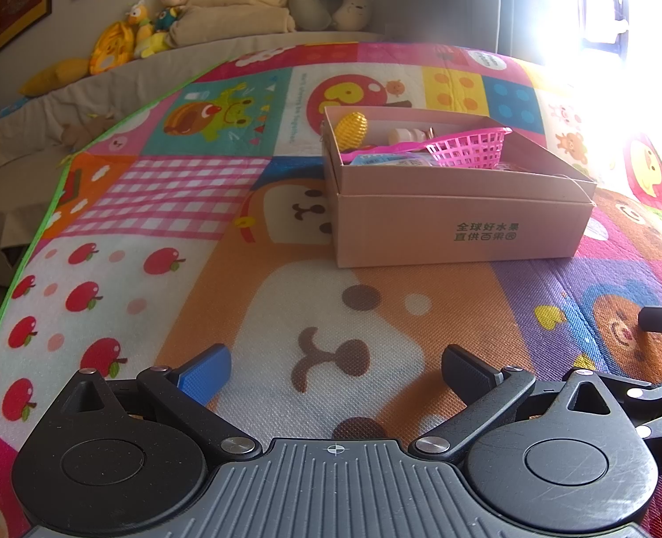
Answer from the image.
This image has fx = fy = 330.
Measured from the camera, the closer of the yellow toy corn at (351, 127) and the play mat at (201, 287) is the play mat.
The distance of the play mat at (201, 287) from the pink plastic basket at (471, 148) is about 23.2 centimetres.
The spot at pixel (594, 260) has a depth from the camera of 21.9 centimetres.
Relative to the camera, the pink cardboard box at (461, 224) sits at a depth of 19.6 centimetres.
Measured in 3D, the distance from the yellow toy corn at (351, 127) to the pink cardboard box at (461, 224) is 17.6 centimetres.
